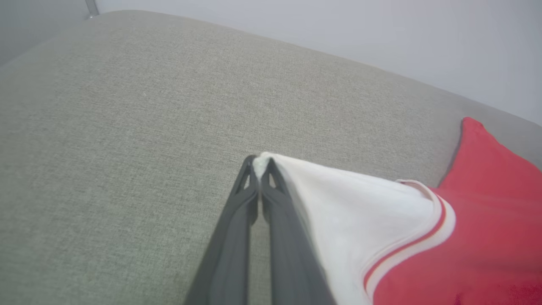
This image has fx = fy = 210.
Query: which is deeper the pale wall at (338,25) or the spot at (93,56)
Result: pale wall at (338,25)
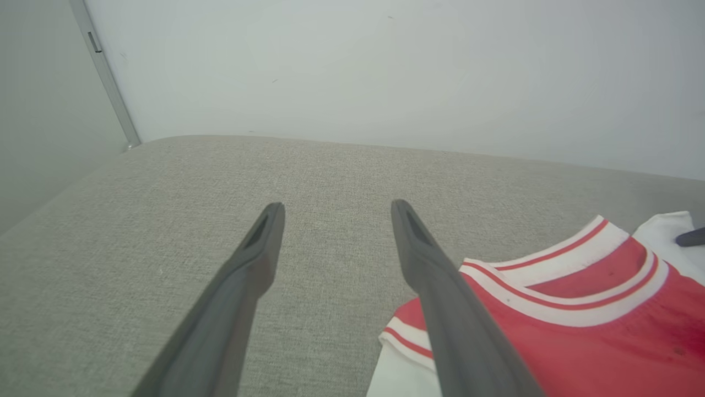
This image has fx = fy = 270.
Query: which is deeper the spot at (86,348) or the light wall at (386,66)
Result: light wall at (386,66)
